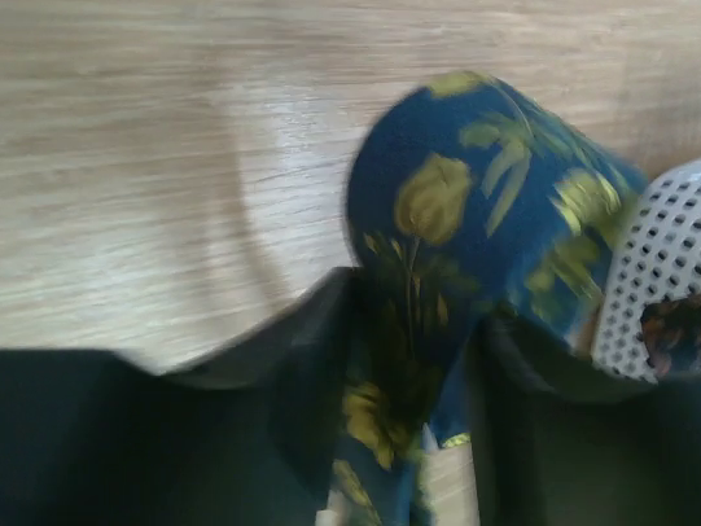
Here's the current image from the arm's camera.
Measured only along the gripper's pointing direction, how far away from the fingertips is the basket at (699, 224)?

Around 9.4 centimetres.

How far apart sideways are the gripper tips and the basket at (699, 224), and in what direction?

Right 16.3 centimetres.

